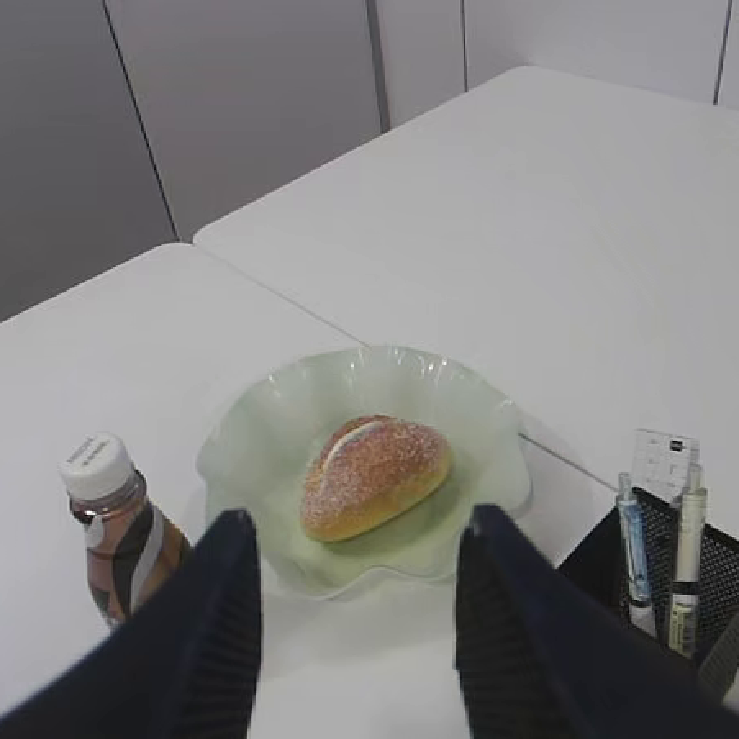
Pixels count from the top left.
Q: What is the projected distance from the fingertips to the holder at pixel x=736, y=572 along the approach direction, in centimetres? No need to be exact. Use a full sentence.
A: The approach-axis offset between the TCP and the holder at pixel x=736, y=572 is 21 cm.
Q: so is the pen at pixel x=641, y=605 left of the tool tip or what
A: No
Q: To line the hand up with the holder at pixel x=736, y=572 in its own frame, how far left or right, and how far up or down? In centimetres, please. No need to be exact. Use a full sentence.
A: Move the gripper 19 cm to the right and 18 cm down.
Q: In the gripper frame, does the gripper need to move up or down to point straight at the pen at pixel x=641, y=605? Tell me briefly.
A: It's down.
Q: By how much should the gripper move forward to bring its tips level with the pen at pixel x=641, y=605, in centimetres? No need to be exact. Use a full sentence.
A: Counting only the direction the gripper points, the pen at pixel x=641, y=605 is ahead of the jaw tips by 21 cm.
